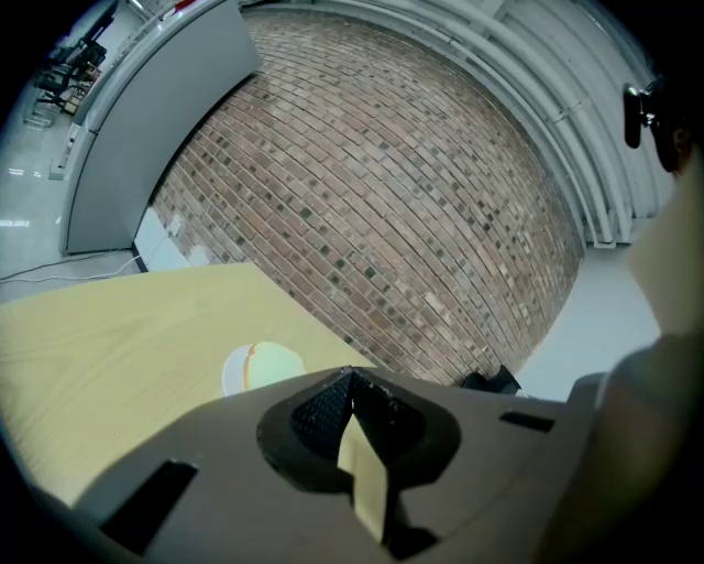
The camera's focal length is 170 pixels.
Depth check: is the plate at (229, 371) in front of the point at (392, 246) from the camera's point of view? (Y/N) Y
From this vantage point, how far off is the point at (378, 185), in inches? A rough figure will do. That's 27 in.
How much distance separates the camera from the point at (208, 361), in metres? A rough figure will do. The camera is 0.18 m from the point at (208, 361).
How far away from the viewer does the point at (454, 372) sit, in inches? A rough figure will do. 33 in from the camera.
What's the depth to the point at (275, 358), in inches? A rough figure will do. 11 in, roughly.
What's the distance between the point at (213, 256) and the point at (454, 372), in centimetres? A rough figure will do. It comes to 151 cm.
